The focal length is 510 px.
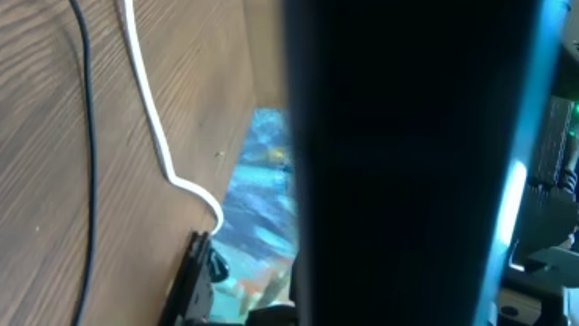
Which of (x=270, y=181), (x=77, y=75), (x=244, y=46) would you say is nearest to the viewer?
(x=77, y=75)

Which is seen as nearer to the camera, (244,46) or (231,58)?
(231,58)

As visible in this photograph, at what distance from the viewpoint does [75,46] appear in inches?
15.85

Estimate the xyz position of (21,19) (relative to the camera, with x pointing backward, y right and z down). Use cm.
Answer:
(-34.2, -17.1, -9.3)

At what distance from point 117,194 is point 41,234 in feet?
0.36

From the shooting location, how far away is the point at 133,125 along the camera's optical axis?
0.50m

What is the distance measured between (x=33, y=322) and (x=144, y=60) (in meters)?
0.26

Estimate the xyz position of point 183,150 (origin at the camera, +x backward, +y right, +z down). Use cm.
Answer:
(-62.4, -12.4, -1.6)

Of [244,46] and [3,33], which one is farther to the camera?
[244,46]

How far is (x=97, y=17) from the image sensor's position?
1.412 ft

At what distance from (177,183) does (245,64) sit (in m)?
0.36

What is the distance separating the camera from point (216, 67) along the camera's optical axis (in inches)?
29.01

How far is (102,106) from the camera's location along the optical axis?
44.5 cm

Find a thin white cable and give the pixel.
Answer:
[133, 39]

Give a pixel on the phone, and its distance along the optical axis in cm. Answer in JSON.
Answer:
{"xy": [415, 85], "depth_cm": 4.4}

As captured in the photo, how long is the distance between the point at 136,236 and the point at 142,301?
0.07 meters

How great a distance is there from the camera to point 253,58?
0.95m

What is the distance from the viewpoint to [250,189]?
1.13 metres

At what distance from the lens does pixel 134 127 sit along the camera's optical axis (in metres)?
0.50
